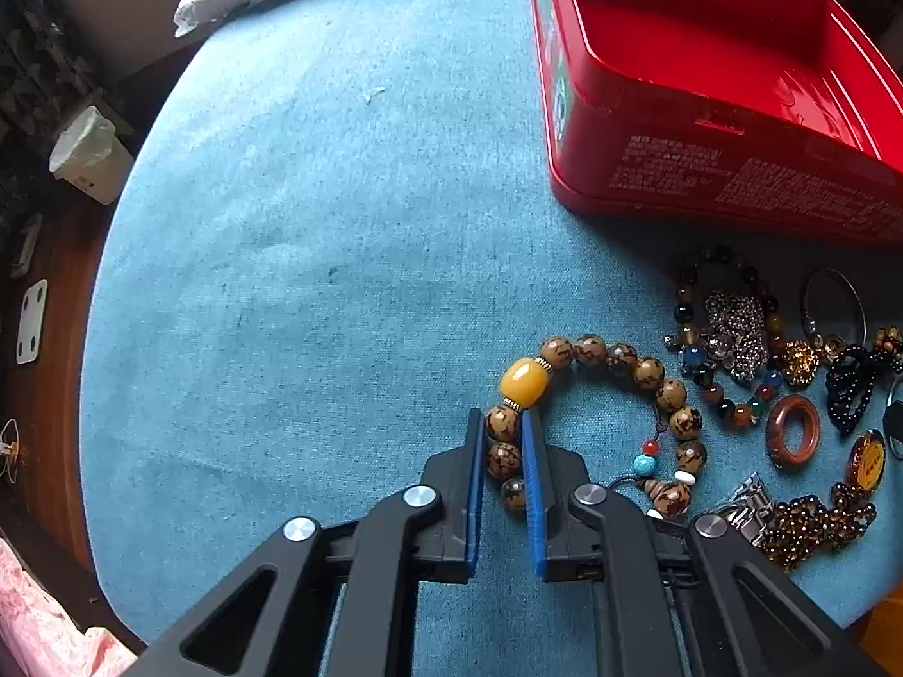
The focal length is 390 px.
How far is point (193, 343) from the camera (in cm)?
12.8
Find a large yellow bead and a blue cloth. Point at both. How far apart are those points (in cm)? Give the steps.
Large yellow bead: pixel (525, 381), depth ≈ 12.0 cm
Blue cloth: pixel (329, 265), depth ≈ 13.8 cm
Offset across the image ≈ 8.3 cm
Depth offset = 13.8 − 12.0 = 1.8 cm
Straight-line distance = √(offset across the image² + depth offset²) = √(8.3² + 1.8²) = 8.5 cm
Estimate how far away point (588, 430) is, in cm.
12.6
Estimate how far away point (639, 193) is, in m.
0.130
